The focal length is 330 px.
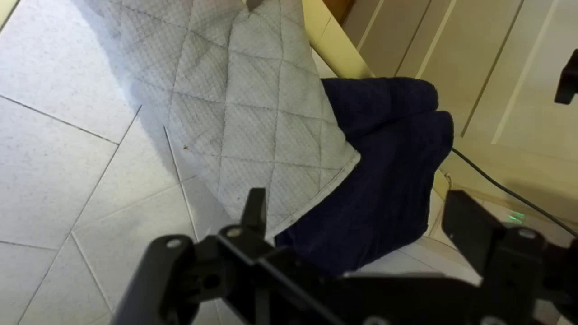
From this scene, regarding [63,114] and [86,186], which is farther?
[86,186]

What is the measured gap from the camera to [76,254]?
0.308 meters

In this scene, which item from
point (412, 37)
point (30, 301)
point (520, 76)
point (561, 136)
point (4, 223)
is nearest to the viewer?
point (4, 223)

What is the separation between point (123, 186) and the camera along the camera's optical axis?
0.319m

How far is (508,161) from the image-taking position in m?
1.073

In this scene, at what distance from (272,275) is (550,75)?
1.373m

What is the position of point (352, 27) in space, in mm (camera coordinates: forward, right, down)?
(1712, 315, -704)

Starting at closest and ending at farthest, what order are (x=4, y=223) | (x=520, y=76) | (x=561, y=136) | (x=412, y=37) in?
(x=4, y=223)
(x=561, y=136)
(x=520, y=76)
(x=412, y=37)

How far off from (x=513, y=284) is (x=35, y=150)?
0.318m

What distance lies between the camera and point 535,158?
103.6 cm

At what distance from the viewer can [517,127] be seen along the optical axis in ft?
3.612

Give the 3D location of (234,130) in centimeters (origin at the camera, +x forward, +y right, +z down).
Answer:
(29.1, -5.0, -2.9)

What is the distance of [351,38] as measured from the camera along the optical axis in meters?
1.692

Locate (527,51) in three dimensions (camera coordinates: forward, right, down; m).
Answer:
(1.171, 0.832, -0.397)

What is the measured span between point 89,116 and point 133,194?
0.282 feet

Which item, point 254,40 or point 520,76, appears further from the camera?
point 520,76

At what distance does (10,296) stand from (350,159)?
32.6cm

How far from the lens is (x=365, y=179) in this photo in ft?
1.322

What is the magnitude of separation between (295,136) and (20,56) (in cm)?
21.7

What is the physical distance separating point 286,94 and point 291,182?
8.2 centimetres

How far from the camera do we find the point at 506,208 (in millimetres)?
901

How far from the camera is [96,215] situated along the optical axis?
31.1cm

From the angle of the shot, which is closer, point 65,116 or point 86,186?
point 65,116
